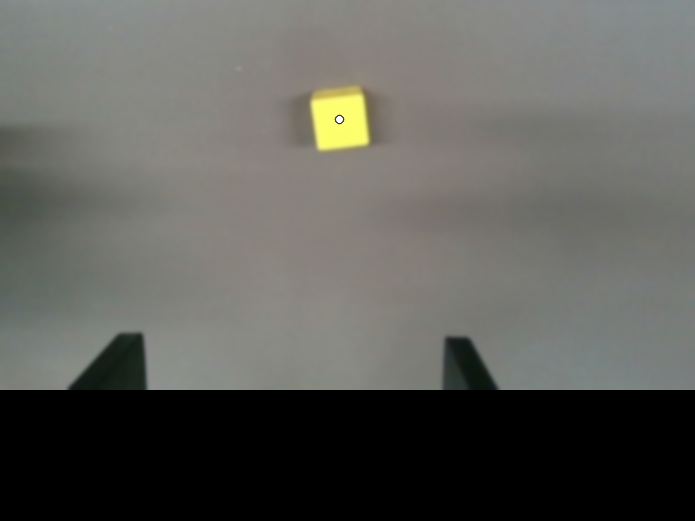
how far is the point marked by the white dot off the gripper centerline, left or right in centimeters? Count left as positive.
-2.0
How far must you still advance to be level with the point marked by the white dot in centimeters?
31.9
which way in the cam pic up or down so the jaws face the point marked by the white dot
up
